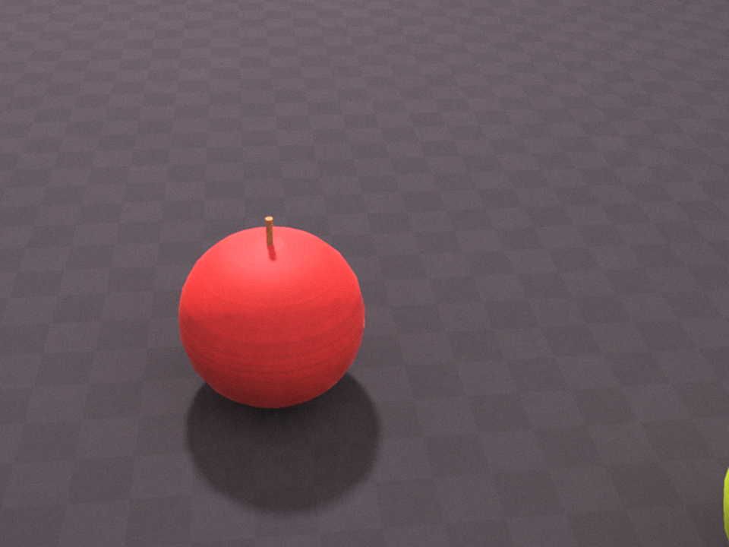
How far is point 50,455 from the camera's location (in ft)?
1.068

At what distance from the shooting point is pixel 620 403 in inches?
14.02

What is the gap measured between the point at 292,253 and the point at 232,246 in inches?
0.86

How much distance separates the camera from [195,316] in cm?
32.0

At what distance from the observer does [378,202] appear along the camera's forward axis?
483 mm

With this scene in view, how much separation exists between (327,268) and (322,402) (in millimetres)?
57

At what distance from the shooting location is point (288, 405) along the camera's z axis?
0.332 metres

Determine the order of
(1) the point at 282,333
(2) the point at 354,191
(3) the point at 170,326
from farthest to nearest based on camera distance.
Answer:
(2) the point at 354,191 > (3) the point at 170,326 > (1) the point at 282,333

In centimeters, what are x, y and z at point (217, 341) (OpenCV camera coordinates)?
(-4.9, 2.3, 31.5)

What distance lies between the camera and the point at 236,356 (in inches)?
12.36

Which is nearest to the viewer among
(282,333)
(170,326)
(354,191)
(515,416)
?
(282,333)

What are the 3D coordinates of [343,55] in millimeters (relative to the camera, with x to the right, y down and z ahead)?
(-15, -153, 659)

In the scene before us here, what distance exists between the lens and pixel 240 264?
319mm

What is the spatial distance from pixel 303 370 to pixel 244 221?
161 millimetres

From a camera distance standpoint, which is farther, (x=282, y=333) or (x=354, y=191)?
(x=354, y=191)

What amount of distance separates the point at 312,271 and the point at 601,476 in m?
0.122

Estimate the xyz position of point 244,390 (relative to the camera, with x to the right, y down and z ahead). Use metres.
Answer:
(-0.041, 0.040, 0.322)

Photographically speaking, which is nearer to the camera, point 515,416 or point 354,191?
point 515,416

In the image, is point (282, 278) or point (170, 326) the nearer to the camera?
point (282, 278)

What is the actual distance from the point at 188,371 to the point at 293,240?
7.5 centimetres

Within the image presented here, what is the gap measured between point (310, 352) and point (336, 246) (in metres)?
0.135

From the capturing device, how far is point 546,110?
587 mm

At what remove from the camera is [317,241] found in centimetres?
33.8
